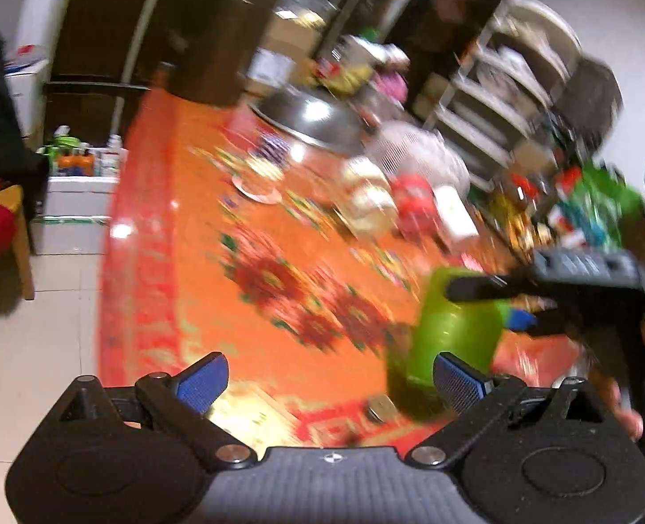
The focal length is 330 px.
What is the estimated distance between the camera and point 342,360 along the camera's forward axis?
22.4 centimetres

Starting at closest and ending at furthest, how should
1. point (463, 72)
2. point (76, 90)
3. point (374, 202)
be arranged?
1. point (374, 202)
2. point (463, 72)
3. point (76, 90)

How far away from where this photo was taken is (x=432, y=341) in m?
0.195

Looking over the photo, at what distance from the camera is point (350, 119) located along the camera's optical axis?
581 mm

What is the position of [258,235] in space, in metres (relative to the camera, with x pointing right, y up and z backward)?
(-0.056, 0.023, -0.285)

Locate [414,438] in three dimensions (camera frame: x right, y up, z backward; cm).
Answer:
(6.3, -12.1, -19.8)

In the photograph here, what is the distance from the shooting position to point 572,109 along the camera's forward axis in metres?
0.825

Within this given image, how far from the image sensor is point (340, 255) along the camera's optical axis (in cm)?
32.0

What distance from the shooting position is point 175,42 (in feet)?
1.354

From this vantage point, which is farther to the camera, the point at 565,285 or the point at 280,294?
the point at 280,294

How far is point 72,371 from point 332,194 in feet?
2.699

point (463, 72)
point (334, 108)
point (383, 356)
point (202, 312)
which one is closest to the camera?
point (202, 312)

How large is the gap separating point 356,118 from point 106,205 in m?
0.824

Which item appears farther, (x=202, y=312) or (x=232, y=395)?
(x=202, y=312)

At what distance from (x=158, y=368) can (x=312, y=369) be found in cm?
9.8

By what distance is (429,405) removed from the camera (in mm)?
225

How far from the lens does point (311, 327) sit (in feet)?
0.771

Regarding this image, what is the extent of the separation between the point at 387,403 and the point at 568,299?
0.448 feet

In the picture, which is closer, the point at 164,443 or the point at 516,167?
the point at 164,443

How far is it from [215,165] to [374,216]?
0.184 metres

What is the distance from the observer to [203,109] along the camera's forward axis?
46.4 cm

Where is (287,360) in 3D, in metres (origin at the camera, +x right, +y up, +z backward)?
(-0.022, -0.063, -0.204)

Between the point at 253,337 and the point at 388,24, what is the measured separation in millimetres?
1343
